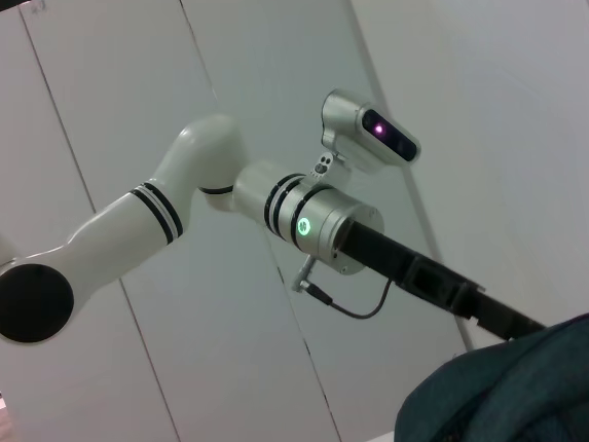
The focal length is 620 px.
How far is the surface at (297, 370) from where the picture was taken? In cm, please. 140
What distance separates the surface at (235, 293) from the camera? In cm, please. 139
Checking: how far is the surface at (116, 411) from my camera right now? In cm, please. 140
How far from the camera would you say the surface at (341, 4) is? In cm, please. 135
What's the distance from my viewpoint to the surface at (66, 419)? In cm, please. 140
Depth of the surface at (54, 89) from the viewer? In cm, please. 136
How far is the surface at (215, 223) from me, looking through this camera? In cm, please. 138
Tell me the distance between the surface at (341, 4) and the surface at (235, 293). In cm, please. 67
